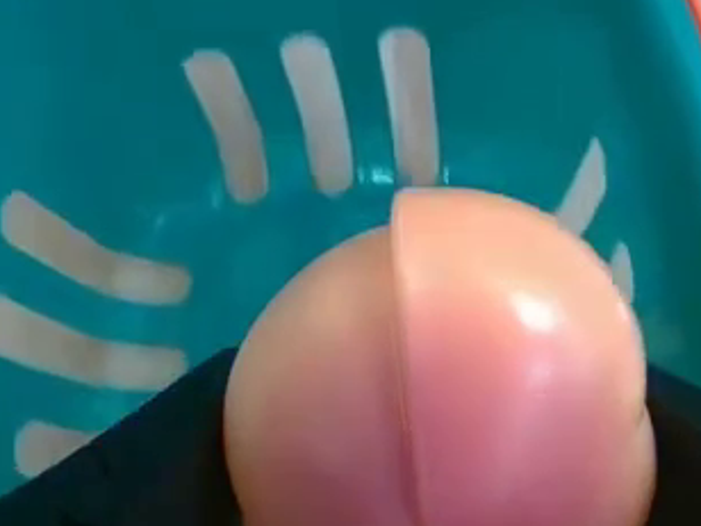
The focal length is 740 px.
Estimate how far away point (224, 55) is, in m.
0.20
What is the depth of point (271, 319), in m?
0.08
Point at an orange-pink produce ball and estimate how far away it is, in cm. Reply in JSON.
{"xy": [438, 438], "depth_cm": 7.2}
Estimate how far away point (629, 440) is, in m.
0.08
